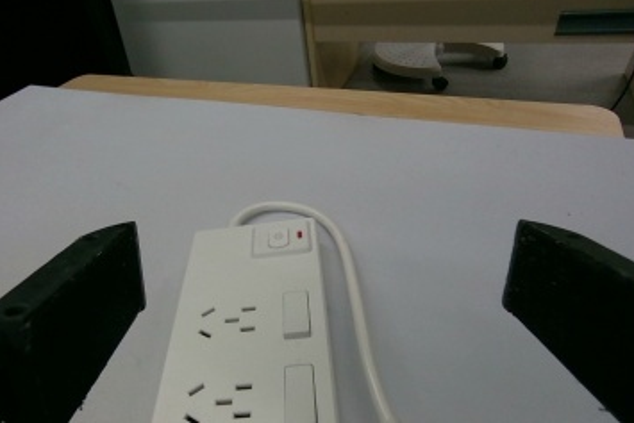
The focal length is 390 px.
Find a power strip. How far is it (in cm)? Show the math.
Pixel: (241, 352)
Edges: (175, 320), (325, 320)
Apparent span = 325 - 175 = 150 px
Physical span ≈ 8.3 cm
Depth = focal length · physical span / apparent span = 390 · 8.3 / 150 = 21.6 cm
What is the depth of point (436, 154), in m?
0.34
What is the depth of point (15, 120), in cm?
53.7
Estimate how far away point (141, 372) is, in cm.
22.3
